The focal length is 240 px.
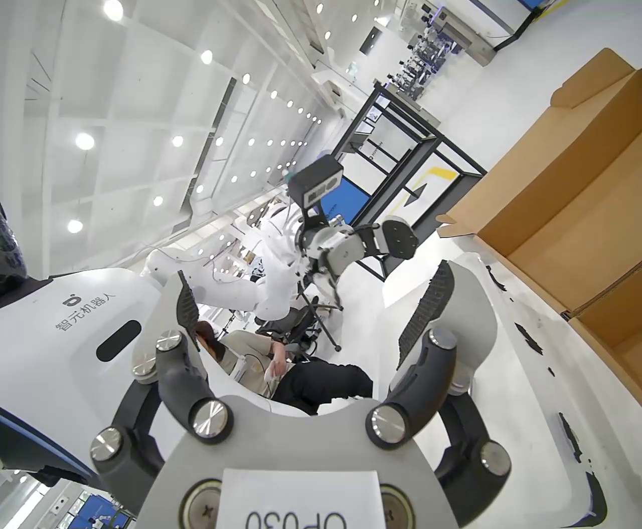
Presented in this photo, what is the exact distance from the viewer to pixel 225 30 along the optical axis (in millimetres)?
3417

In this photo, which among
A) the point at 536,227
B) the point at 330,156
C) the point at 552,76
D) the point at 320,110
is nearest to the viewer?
the point at 330,156

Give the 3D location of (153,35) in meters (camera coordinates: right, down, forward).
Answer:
(-1.799, -2.667, 2.726)

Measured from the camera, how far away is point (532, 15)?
2508 mm

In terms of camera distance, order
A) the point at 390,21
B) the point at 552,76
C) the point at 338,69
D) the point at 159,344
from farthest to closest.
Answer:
the point at 338,69
the point at 390,21
the point at 552,76
the point at 159,344

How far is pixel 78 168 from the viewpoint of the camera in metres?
2.938

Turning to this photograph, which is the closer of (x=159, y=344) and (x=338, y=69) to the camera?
(x=159, y=344)

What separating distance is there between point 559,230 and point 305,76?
6.311 m

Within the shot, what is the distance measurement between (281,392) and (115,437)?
116.7 centimetres

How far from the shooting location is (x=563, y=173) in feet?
1.072

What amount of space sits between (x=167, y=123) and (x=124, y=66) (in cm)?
90.3

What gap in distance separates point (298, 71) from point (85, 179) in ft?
14.583

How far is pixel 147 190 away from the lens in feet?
12.910

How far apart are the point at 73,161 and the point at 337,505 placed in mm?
4136

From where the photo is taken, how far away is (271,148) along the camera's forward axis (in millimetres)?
5733

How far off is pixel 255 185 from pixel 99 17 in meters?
3.909

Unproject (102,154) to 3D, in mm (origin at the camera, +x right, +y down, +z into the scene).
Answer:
(-2629, -1354, 3075)

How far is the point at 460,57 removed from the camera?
145.97 inches

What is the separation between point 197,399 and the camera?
6.4 cm

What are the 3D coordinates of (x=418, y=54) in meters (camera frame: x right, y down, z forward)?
(2.012, -3.670, 4.116)

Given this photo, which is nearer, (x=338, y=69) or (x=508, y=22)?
(x=508, y=22)

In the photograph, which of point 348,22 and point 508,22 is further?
point 348,22

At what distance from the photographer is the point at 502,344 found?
1.021ft
